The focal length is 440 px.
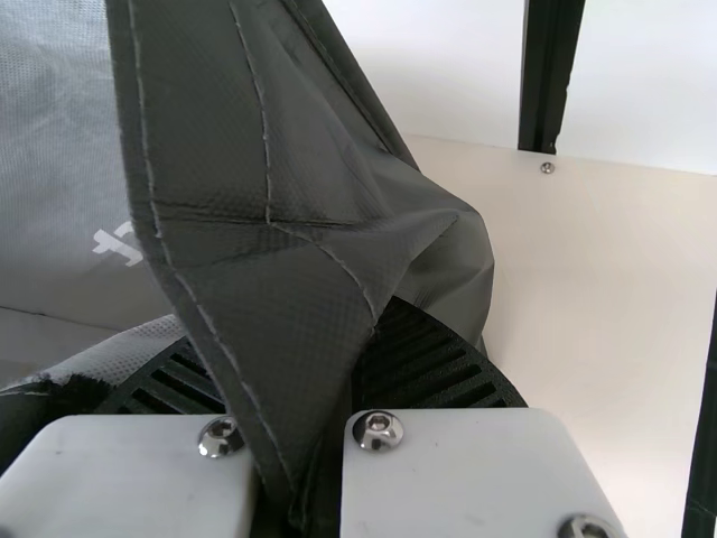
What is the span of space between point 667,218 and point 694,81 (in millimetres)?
123

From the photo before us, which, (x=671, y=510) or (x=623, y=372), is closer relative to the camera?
(x=671, y=510)

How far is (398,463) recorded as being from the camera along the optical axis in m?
0.062

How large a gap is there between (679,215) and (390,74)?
1.022ft

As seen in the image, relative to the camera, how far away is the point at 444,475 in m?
0.061

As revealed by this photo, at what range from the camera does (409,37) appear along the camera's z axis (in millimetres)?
407

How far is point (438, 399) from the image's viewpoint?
0.081 meters

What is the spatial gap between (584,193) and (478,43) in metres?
0.182

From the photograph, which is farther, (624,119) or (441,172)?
(441,172)

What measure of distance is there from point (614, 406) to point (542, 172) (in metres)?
0.240

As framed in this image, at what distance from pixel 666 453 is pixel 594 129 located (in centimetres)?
28.9

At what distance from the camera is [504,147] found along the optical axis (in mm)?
488

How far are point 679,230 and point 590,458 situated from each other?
0.734ft

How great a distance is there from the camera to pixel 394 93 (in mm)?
481

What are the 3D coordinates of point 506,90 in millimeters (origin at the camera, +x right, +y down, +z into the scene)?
(141, -170, 417)

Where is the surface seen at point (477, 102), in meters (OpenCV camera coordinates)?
(0.121, -0.168, 0.446)

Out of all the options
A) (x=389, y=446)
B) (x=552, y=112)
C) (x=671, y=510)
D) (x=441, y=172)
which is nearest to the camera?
(x=389, y=446)

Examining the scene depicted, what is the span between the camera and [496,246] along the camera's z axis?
44.3 cm

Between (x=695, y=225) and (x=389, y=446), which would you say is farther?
(x=695, y=225)

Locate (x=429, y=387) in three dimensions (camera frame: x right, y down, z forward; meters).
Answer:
(0.013, 0.023, 0.084)

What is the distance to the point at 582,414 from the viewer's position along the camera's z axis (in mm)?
361

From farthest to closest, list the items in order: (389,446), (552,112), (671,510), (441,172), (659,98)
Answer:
1. (441,172)
2. (552,112)
3. (659,98)
4. (671,510)
5. (389,446)

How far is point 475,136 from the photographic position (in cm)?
49.1
